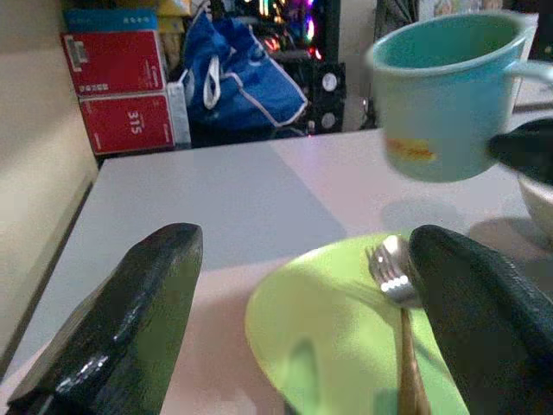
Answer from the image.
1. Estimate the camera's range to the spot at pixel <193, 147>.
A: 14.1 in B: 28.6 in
B: 28.6 in
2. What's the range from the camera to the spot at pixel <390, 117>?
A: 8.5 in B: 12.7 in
A: 8.5 in
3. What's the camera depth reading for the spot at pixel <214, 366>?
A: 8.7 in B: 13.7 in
A: 8.7 in
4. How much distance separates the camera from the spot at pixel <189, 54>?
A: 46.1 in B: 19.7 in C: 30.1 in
C: 30.1 in
